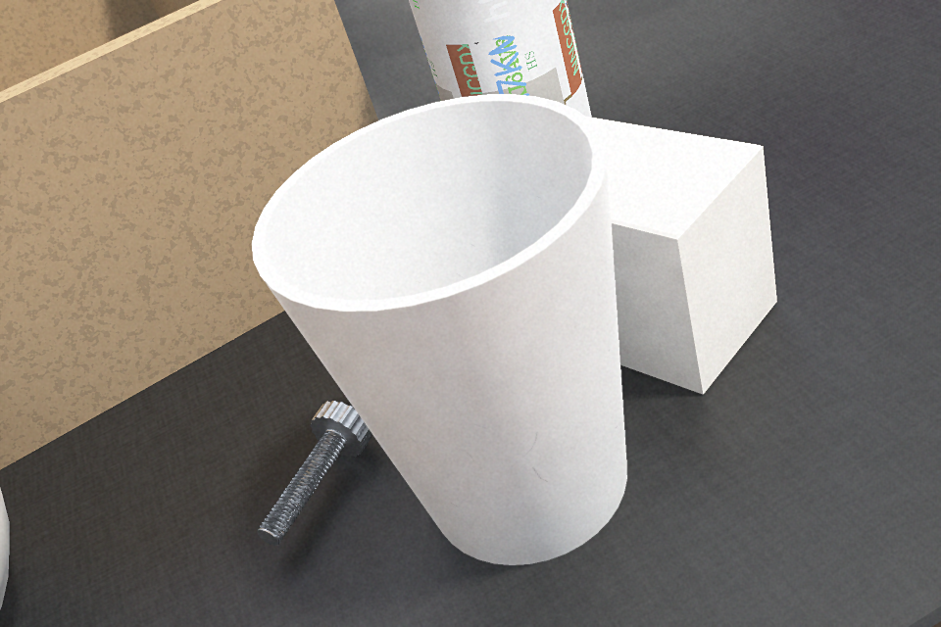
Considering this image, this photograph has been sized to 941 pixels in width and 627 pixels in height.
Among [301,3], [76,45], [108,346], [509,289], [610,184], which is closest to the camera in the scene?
[509,289]

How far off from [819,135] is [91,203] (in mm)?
275

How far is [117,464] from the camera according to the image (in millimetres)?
344

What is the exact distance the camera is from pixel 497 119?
25.0cm

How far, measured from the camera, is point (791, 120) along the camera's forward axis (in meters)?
0.395

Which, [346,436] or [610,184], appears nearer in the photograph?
[610,184]

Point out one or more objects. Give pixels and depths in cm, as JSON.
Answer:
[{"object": "cup", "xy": [483, 349], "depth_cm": 20.2}]

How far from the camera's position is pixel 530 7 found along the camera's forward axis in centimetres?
31.8

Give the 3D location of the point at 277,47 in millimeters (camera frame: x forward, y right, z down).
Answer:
(339, -68, -93)

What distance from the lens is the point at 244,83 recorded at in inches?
13.34

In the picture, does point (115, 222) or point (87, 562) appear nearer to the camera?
point (87, 562)

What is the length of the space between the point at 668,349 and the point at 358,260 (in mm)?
98

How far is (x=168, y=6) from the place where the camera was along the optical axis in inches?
24.50

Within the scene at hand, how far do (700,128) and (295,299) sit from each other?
257mm

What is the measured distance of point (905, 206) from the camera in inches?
13.23

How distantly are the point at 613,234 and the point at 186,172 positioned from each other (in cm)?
16.0

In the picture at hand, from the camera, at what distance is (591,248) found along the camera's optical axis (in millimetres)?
207

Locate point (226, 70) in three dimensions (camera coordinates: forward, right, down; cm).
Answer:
(33.4, -8.4, -8.4)
